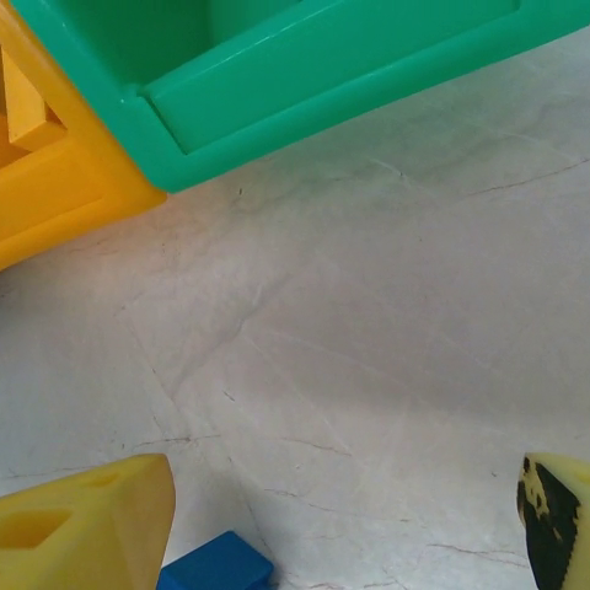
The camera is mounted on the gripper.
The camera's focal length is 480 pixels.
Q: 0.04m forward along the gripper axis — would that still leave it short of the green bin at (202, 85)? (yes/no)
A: yes
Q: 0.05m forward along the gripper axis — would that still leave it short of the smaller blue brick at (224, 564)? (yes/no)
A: no
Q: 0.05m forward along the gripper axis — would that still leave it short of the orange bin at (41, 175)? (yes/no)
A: yes
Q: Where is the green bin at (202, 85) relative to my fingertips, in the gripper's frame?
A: 0.036m left / 0.067m up / 0.065m forward
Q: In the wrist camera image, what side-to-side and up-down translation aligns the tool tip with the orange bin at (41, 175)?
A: 0.093m left / 0.041m up
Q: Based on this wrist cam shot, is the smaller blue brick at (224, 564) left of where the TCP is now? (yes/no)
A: yes
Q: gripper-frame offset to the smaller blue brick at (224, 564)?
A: 0.035m left / 0.061m down / 0.024m forward
